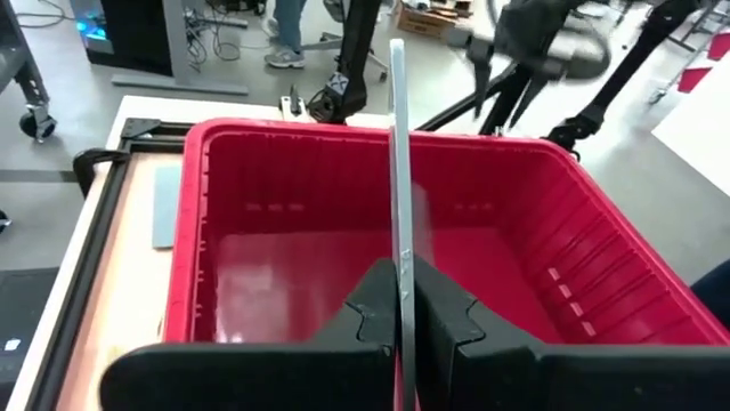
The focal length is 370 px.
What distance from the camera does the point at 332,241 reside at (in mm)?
623

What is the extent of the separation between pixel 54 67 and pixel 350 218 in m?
2.264

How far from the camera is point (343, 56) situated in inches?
25.17

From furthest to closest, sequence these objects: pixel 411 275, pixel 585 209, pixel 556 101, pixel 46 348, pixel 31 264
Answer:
pixel 556 101, pixel 31 264, pixel 585 209, pixel 46 348, pixel 411 275

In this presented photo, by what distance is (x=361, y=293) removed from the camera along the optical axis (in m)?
0.077

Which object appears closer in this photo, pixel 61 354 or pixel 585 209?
pixel 61 354

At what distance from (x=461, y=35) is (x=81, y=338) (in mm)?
577

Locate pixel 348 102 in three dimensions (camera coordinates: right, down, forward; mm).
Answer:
(-36, -198, 683)

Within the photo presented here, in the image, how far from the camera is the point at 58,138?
5.337ft

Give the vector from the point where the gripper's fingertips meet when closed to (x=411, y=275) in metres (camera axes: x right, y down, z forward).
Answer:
(0.000, -0.004, -0.027)

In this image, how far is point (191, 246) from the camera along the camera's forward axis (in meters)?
0.306

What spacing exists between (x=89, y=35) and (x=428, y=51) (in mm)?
2512

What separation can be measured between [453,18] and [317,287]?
356.1cm

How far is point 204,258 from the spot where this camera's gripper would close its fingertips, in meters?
0.281

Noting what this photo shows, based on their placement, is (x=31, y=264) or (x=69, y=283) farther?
(x=31, y=264)

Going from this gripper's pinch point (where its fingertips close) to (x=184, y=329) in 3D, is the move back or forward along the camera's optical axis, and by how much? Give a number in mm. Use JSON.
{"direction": "forward", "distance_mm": 142}

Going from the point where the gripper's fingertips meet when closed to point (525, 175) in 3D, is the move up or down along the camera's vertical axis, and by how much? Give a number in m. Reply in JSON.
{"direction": "up", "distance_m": 0.078}

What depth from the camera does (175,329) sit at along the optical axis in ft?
0.820

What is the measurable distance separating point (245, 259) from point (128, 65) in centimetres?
213.6

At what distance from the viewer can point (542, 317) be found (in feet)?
2.005

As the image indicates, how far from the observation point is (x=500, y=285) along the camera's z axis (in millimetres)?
639

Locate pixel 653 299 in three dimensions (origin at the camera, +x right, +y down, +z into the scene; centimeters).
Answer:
(35.5, 11.2, 45.5)

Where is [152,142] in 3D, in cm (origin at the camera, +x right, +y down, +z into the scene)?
(-38.5, -12.0, 65.5)

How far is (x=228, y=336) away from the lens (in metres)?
0.475

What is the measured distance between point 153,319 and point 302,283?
0.652 ft

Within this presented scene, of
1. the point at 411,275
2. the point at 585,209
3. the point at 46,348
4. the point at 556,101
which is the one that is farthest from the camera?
the point at 556,101
